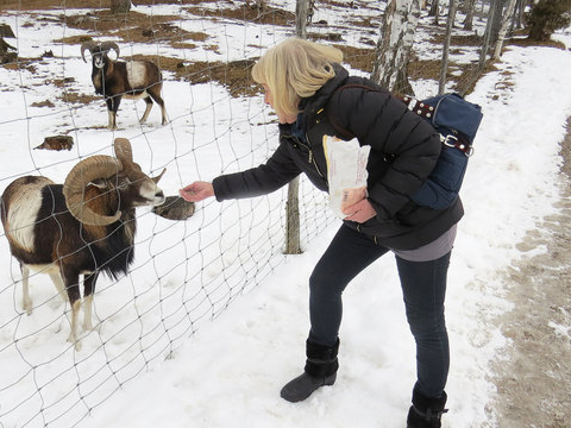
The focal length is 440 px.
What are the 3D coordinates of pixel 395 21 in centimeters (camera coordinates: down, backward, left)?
(-202, -463, -115)

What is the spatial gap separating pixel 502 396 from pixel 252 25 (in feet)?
62.2

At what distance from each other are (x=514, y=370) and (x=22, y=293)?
3585mm

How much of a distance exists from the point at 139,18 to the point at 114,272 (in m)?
18.0

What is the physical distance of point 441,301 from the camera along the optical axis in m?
1.88

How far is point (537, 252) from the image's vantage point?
12.6 feet

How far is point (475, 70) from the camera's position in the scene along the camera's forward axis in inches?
450

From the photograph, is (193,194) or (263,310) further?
(263,310)

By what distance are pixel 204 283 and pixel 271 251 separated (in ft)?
2.29

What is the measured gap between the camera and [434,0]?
98.4ft

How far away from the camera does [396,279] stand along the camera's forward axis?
3.32 m

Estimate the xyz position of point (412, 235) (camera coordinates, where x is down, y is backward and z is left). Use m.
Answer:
(0.09, -1.72, -0.49)

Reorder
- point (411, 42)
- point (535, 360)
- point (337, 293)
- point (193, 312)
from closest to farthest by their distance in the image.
point (337, 293)
point (535, 360)
point (193, 312)
point (411, 42)

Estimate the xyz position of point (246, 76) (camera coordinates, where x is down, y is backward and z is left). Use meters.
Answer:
(-3.33, -10.52, 0.94)

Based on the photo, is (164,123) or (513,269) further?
(164,123)

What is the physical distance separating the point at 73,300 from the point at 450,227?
2.54 meters

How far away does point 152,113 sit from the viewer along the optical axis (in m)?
9.73

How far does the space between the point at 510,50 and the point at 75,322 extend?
16.0m

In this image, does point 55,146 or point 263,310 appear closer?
point 263,310

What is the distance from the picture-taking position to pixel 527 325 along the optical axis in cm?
303

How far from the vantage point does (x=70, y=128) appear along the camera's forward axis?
25.3 ft

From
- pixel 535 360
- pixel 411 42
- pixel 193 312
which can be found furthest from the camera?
pixel 411 42

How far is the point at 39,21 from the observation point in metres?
16.5
